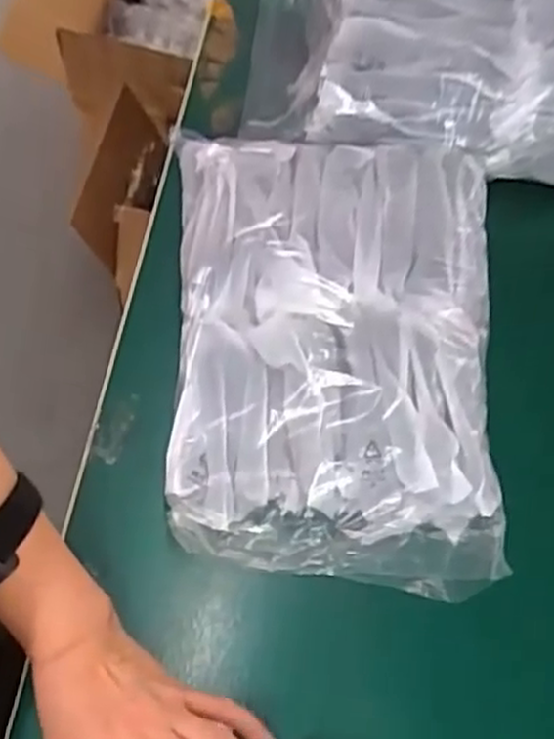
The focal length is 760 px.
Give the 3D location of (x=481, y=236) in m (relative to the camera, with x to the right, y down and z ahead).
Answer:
(0.136, -0.081, 0.568)

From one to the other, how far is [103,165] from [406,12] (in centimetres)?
65.9

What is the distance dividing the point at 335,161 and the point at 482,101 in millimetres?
114

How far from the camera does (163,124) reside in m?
1.204

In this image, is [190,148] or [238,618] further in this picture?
[190,148]

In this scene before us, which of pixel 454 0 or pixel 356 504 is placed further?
pixel 454 0

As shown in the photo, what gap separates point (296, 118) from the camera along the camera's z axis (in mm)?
615

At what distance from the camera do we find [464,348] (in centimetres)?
51.1

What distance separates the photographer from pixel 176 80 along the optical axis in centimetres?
115.7

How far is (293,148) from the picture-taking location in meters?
0.584

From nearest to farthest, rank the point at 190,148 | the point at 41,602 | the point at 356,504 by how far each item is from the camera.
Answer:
the point at 41,602 → the point at 356,504 → the point at 190,148

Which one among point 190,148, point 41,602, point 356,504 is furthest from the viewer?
point 190,148

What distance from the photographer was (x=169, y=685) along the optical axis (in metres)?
0.417

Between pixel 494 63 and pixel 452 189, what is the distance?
98 mm

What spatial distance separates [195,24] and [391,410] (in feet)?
3.682

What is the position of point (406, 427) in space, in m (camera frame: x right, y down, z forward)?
(0.078, 0.040, 0.481)

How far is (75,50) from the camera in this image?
46.82 inches

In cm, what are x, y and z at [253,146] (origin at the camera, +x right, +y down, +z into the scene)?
(-2.0, -14.4, 57.9)

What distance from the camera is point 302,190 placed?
22.16 inches

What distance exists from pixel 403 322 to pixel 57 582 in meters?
0.270

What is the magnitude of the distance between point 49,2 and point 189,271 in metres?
0.998

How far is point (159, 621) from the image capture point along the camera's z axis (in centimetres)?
48.2
